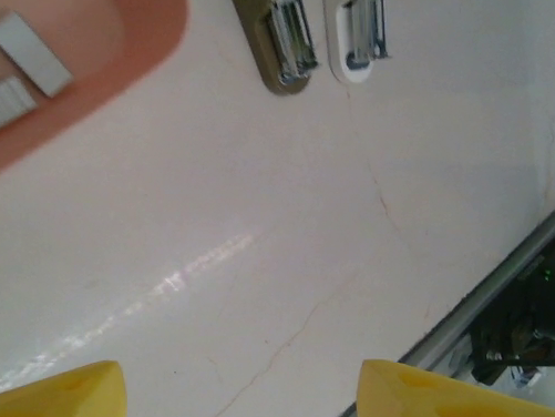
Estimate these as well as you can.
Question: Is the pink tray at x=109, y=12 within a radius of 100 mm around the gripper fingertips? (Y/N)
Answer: N

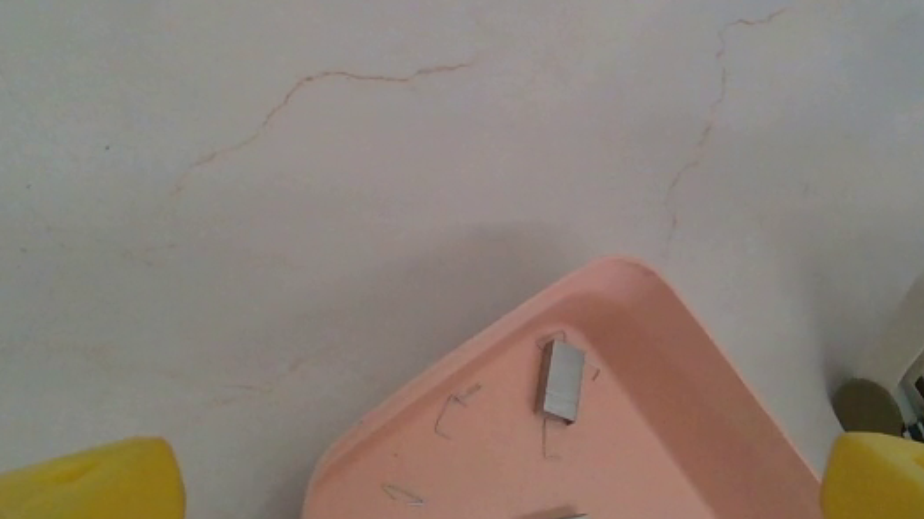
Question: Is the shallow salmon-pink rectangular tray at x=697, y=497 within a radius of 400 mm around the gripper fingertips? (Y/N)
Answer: Y

